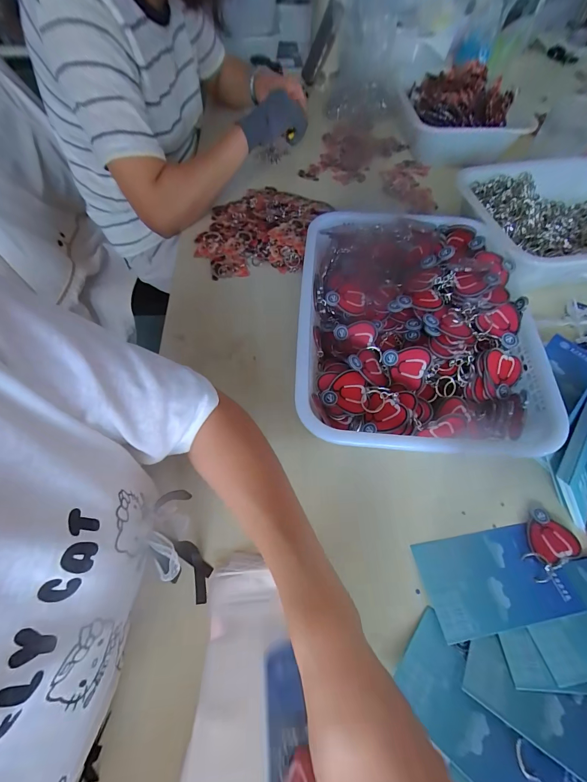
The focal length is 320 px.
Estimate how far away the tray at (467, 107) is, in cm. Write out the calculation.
Opposite edges: (401, 119), (536, 119)
Real size ≈ 29.1 cm
Size in pixels = 536 - 401 = 135 px
Distance from the camera = focal length × real size / size in pixels = 320 × 29.1 / 135 = 69.0 cm
